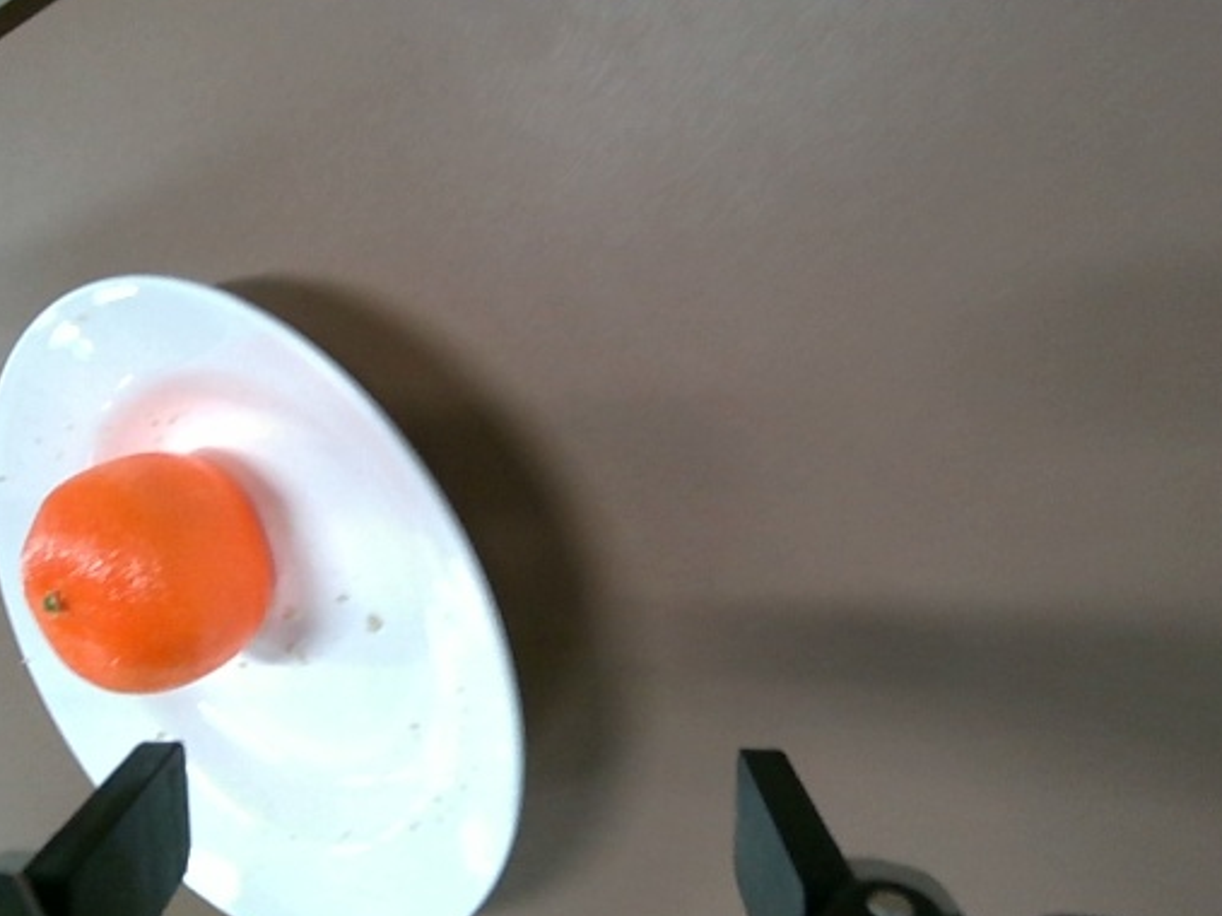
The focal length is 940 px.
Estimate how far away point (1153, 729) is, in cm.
18.4
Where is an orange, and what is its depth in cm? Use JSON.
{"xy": [148, 572], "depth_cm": 25.9}
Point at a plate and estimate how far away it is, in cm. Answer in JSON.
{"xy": [382, 789], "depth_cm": 29.2}
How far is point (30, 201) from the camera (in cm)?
32.0
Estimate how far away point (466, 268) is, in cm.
23.7
